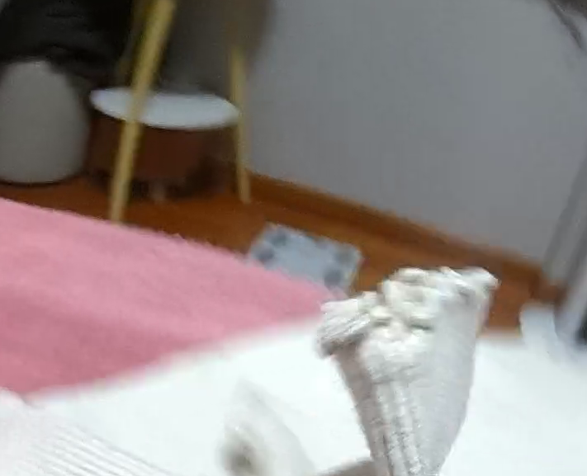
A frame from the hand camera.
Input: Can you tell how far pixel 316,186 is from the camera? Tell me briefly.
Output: By my estimate, pixel 316,186 is 1.81 m from the camera.
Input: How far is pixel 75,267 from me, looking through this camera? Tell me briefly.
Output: Looking through the camera, pixel 75,267 is about 0.39 m away.
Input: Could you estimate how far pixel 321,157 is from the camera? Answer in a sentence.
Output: From the viewpoint of this photo, pixel 321,157 is 1.77 m away.
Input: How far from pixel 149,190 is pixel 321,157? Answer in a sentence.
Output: A straight line from pixel 321,157 to pixel 149,190 would be 0.49 m long.
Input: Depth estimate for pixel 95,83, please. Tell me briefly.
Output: The distance between the lens and pixel 95,83 is 1.60 m.
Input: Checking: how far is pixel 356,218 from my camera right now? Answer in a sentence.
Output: The distance between the camera and pixel 356,218 comes out to 1.78 m.
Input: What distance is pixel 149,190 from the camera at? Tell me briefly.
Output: Pixel 149,190 sits 1.72 m from the camera.
